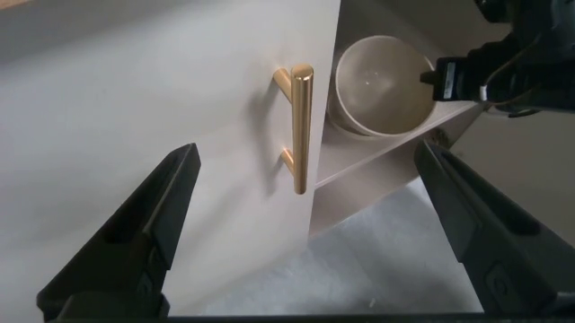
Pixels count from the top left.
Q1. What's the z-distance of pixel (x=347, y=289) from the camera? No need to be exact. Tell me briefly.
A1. 702 millimeters, roughly.

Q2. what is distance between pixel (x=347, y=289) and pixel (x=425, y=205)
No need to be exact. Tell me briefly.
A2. Approximately 314 millimeters.

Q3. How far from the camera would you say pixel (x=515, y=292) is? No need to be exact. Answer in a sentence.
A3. I'd say 73 millimeters.

